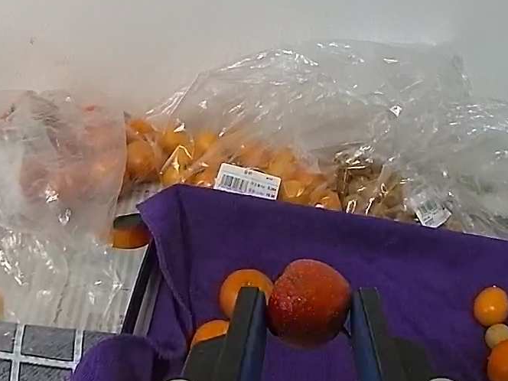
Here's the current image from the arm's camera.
Does the width of the small red fruit seen at column 307, row 304 fall short of 30 mm? Format: JSON
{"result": true}
Which way, closer to the camera or farther from it, must the small red fruit seen at column 307, row 304 be carried to arrive at the purple towel seen at column 427, row 273? Format: JSON
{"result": "farther"}
Taking the purple towel seen at column 427, row 273 as the fixed target, in which direction, right or left, must the small red fruit seen at column 307, row 304 travel within the frame? Format: JSON
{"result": "right"}
